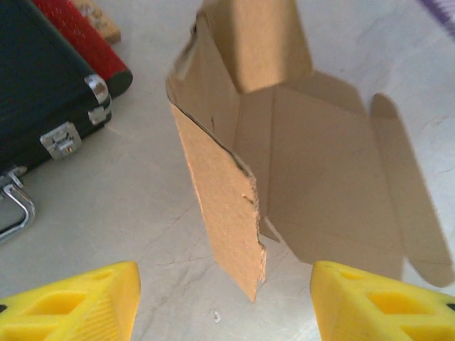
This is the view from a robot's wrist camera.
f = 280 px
Input: To blur out the metal handle at pixel (11, 190) for privacy, which half of the image should I blur, right or left?
Output: left
Input: Would a rightward sideways sweep of the gripper, in the camera's view, be the direction that could clip the metal handle at pixel (11, 190)?
Output: no
